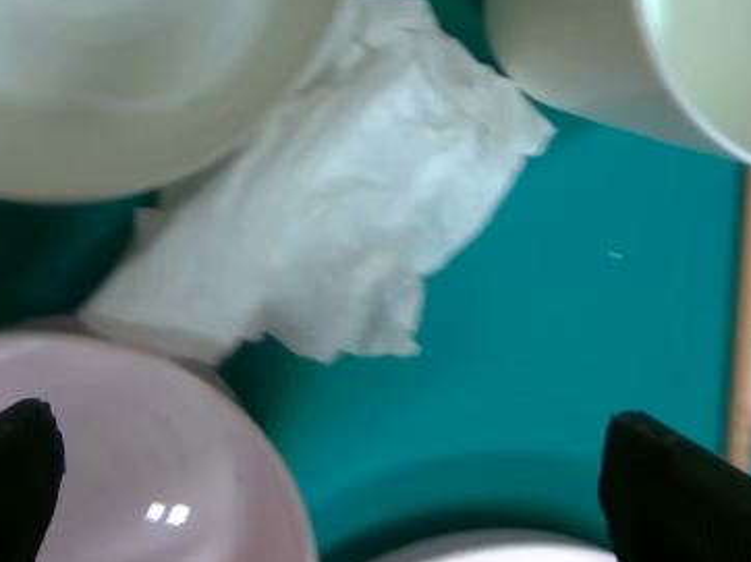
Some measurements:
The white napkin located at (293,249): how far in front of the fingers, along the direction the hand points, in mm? In the pointing direction, the distance still to close between the jaws and the white napkin located at (293,249) is 65mm.
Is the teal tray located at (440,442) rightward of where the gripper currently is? yes
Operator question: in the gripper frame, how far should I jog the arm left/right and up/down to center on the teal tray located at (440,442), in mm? The sideways and vertical offset from the gripper's axis to the teal tray located at (440,442) is 33mm right and 83mm down.
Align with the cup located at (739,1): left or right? To line up with the cup located at (739,1), the gripper must shift right.
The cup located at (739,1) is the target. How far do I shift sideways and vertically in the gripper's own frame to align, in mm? To line the gripper up with the cup located at (739,1) in its own frame, it should move 99mm right and 44mm up.
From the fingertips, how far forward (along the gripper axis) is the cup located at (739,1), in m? Only counting the approach direction, the cup located at (739,1) is forward of the fingertip plane by 0.096m.
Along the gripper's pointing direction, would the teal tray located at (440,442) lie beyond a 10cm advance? no
